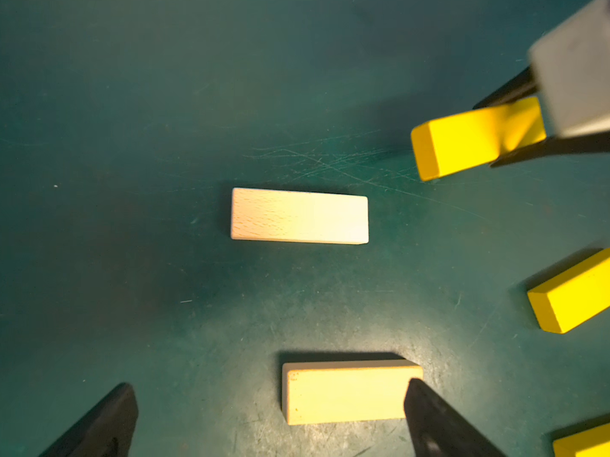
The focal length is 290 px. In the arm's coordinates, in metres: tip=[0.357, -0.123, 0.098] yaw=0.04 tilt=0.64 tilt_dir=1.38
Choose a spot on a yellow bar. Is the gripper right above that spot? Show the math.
Yellow bar: at (332, 392)
Where the gripper would land: (249, 314)
Gap right in the picture: about 0.047 m
Gap up in the picture: about -0.040 m
Picture right, in the arm's axes = (cos(yaw), sin(yaw)) = (cos(0.04), sin(0.04)) = (0.999, 0.040)
Picture up, in the arm's axes = (-sin(yaw), cos(yaw)) = (-0.040, 0.999)
Move = gap right * picture right + gap up * picture up = 0.047 * (0.999, 0.040) + (-0.040) * (-0.040, 0.999) = (0.049, -0.038) m
Goal = tip + move = (0.357, -0.123) + (0.049, -0.038) = (0.406, -0.161) m
Length of the move = sqrt(0.049^2 + (-0.038)^2) = 0.062 m
Lined up (within 0.02 m)? 0.062 >= 0.02, so no
